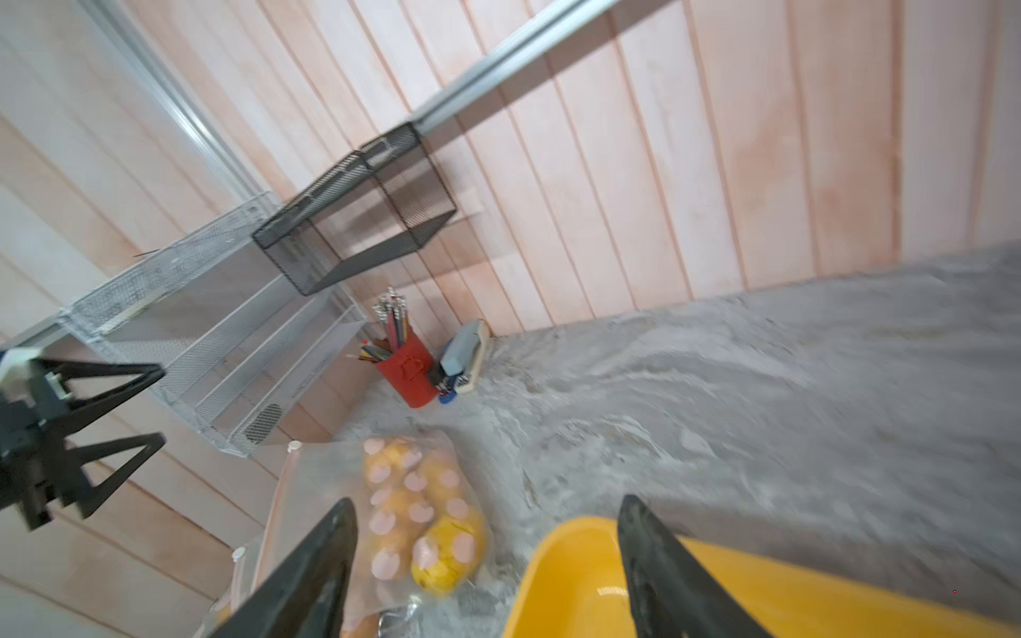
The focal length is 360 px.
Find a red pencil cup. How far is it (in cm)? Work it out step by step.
Location: (406, 368)
Opposite edges: (396, 351), (435, 396)
Apparent size = sqrt((435 - 396)^2 + (396 - 351)^2) = 60 px
Actual size: about 10.8 cm
Distance from the camera = focal length * actual size / apparent size = 360 * 10.8 / 60 = 64.8 cm
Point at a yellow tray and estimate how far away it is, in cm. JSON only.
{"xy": [572, 596], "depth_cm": 29.8}
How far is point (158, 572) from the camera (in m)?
0.575
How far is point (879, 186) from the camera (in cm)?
36.2
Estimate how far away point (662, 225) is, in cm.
48.1
